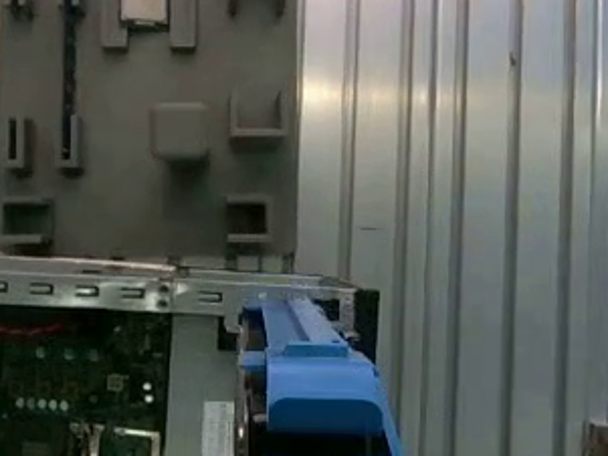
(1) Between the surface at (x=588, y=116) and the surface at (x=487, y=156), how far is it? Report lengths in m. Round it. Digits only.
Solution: 0.08
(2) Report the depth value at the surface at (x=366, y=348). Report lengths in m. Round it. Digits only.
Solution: 0.40
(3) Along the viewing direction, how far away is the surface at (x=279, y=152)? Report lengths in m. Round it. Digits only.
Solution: 0.56
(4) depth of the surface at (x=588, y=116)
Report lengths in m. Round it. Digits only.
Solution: 0.59
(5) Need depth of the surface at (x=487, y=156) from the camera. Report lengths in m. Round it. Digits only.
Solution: 0.58
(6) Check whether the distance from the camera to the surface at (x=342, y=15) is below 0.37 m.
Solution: no
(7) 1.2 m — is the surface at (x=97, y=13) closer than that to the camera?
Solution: yes
